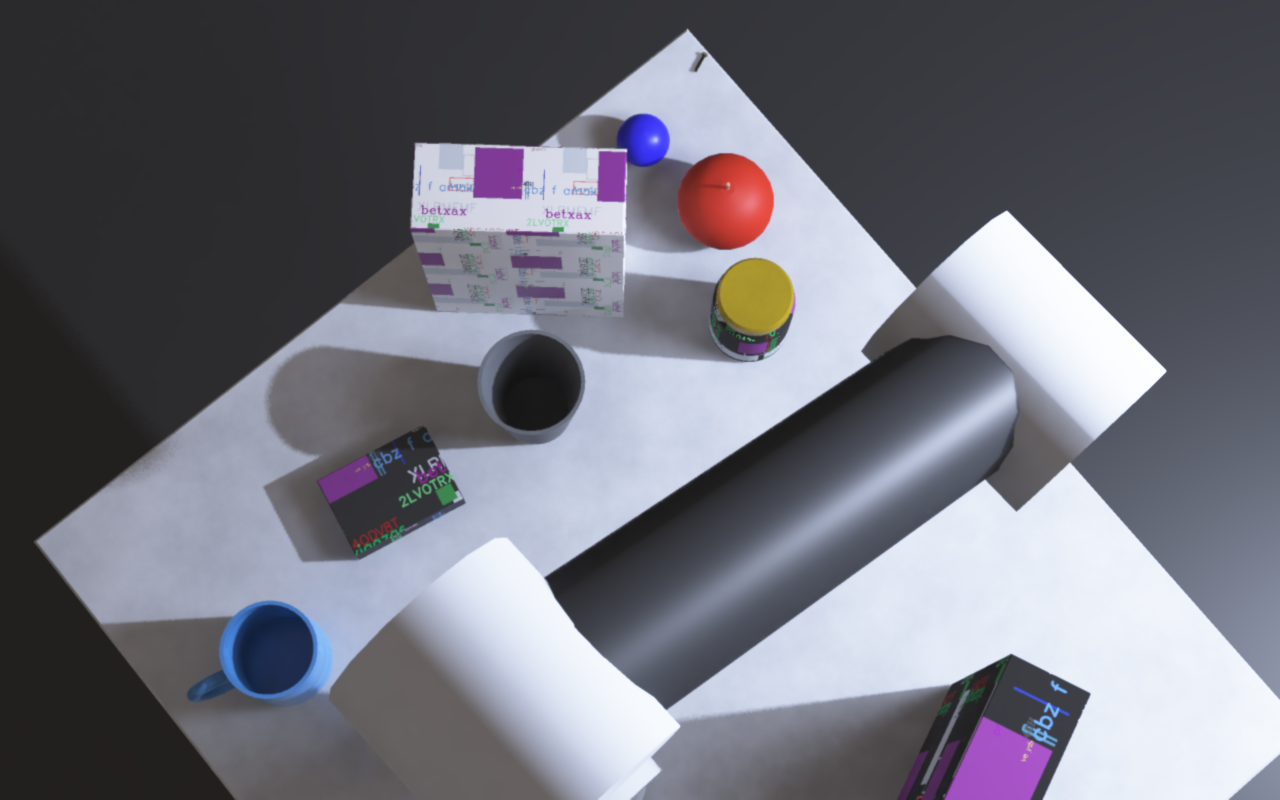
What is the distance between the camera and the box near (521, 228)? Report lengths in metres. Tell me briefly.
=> 1.50 meters, roughly.
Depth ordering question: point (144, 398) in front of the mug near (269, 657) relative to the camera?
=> no
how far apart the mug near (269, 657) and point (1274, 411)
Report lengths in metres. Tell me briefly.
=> About 1.31 meters apart.
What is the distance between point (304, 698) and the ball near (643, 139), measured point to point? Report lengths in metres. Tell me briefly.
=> Roughly 0.51 meters.
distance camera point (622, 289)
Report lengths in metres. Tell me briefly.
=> Roughly 1.64 meters from the viewpoint.
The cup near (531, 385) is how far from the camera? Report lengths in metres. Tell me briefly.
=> Depth: 1.71 meters.
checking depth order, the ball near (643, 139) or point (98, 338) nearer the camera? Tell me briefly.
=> The ball near (643, 139) is in front.
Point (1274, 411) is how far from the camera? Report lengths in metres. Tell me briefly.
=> Roughly 2.49 meters from the viewpoint.
